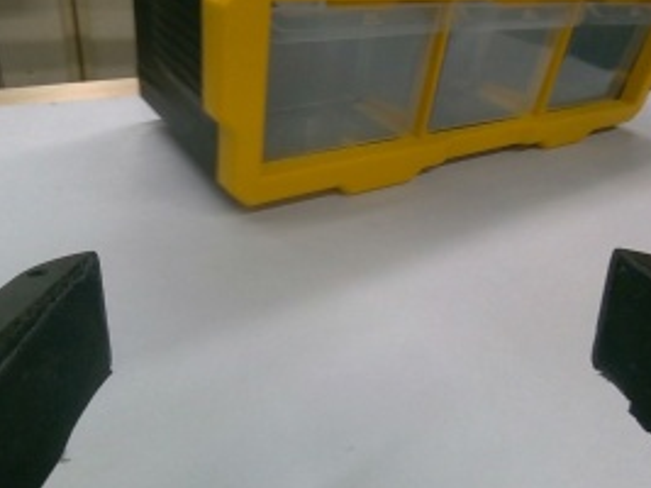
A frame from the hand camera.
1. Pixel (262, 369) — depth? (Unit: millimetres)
201 mm.
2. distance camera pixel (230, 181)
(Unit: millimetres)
Pixel (230, 181) sits about 268 mm away.
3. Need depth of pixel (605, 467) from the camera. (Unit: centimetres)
Looks like 18.9 cm.
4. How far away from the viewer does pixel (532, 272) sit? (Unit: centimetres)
Around 27.9 cm.
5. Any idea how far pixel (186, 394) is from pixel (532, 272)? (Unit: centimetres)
18.6 cm or so.
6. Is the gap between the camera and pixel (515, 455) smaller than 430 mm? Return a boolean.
True
